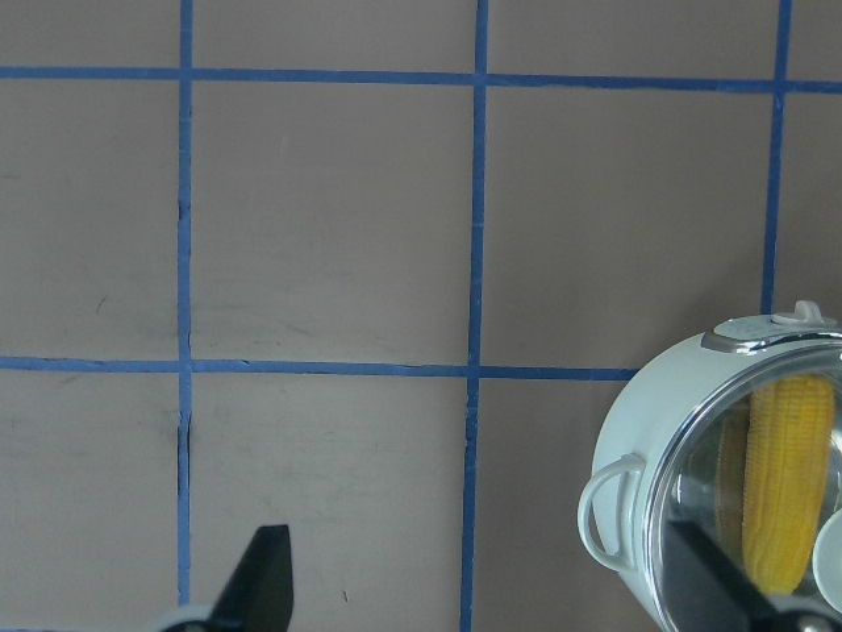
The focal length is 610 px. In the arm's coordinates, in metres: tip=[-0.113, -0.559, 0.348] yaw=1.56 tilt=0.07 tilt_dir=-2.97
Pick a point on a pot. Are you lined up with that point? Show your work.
Pot: at (720, 437)
Spot straight below the gripper: (445, 371)
Gap right in the picture ≈ 0.216 m
Gap up in the picture ≈ -0.051 m
Picture right, in the arm's axes = (cos(yaw), sin(yaw)) = (cos(1.56), sin(1.56)) = (0.011, 1.000)
Picture up, in the arm's axes = (-sin(yaw), cos(yaw)) = (-1.000, 0.011)
Move = gap right × picture right + gap up × picture up = 0.216 × (0.011, 1.000) + (-0.051) × (-1.000, 0.011) = (0.053, 0.215) m
Goal = tip + move = (-0.113, -0.559) + (0.053, 0.215) = (-0.060, -0.344) m
Length of the move = √(0.053² + 0.215²) = 0.221 m
Lined up (within 0.02 m)? 0.221 ≥ 0.02, so no
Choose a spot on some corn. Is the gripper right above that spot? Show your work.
Corn: at (791, 418)
Spot straight below the gripper: (445, 371)
Gap right in the picture ≈ 0.234 m
Gap up in the picture ≈ -0.022 m
Picture right, in the arm's axes = (cos(yaw), sin(yaw)) = (cos(1.56), sin(1.56)) = (0.011, 1.000)
Picture up, in the arm's axes = (-sin(yaw), cos(yaw)) = (-1.000, 0.011)
Move = gap right × picture right + gap up × picture up = 0.234 × (0.011, 1.000) + (-0.022) × (-1.000, 0.011) = (0.025, 0.234) m
Goal = tip + move = (-0.113, -0.559) + (0.025, 0.234) = (-0.088, -0.325) m
Length of the move = √(0.025² + 0.234²) = 0.235 m
Lined up (within 0.02 m)? 0.235 ≥ 0.02, so no
